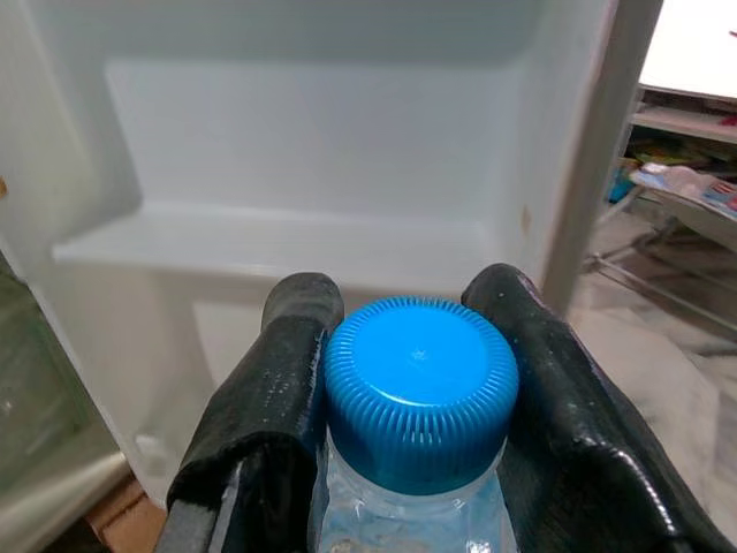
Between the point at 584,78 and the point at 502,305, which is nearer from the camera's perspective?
the point at 502,305

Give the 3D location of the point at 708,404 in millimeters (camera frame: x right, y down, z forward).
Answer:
(728, 287, 991)

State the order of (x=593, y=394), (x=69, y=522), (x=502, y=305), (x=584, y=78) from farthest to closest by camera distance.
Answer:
(x=69, y=522) → (x=584, y=78) → (x=502, y=305) → (x=593, y=394)

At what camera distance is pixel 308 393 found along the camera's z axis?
6.3cm

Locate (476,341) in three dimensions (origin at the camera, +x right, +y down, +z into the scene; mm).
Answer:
(17, 11, 72)

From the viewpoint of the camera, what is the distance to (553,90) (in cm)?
21.7

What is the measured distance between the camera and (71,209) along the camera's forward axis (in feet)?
1.126

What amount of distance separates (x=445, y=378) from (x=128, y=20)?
0.308m

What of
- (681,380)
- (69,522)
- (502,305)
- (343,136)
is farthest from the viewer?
(681,380)

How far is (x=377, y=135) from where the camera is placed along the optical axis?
0.937 ft

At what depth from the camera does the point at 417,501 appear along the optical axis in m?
0.070

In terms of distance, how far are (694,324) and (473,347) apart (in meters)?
1.404

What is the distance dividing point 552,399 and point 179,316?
433 millimetres

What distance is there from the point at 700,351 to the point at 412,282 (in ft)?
3.812

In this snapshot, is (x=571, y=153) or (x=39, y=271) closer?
(x=571, y=153)

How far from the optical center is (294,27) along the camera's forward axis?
0.258m

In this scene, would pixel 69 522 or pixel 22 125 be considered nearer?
pixel 22 125

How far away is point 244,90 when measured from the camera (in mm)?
288

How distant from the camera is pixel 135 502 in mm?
634

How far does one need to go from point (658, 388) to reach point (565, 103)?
1.040 meters

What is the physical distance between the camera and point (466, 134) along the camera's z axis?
0.273m

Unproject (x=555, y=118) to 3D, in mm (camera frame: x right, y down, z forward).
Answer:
(88, -71, 218)

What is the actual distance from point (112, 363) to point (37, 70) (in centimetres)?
24.6
